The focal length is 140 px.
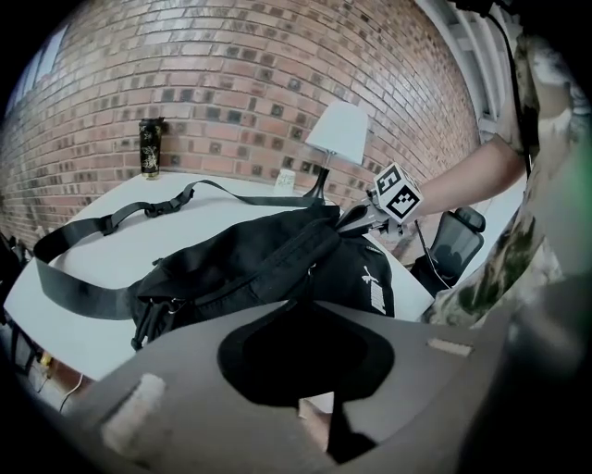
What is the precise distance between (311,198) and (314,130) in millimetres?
231

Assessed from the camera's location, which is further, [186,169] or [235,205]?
[186,169]

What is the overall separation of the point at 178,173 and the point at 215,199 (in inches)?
11.59

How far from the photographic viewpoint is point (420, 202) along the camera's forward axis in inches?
7.87

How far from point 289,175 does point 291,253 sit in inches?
14.44

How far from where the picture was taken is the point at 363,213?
28.8 centimetres

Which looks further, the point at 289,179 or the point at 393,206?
the point at 289,179

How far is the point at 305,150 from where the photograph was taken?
53.1 cm

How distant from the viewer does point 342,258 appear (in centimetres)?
18.3

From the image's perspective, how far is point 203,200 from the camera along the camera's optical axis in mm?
295

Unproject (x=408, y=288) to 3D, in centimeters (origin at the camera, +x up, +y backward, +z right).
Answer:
(-11.8, -25.0, 24.5)

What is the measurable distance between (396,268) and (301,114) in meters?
0.610

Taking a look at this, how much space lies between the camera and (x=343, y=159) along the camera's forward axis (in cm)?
59.9

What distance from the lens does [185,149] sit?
384 mm

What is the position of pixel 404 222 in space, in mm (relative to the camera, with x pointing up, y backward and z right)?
(25, -243, 218)

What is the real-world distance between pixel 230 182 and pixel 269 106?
0.316 metres

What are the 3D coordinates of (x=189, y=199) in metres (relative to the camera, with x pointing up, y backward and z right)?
(0.074, -0.245, -0.226)

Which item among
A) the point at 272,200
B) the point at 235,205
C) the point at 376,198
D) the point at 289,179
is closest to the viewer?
the point at 376,198

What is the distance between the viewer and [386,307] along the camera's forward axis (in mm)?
153

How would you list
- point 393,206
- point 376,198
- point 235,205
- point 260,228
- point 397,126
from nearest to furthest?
point 260,228 < point 393,206 < point 376,198 < point 235,205 < point 397,126

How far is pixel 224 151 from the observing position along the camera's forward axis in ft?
1.447

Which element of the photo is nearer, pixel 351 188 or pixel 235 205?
pixel 235 205

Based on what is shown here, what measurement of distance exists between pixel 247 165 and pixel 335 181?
1.363 ft
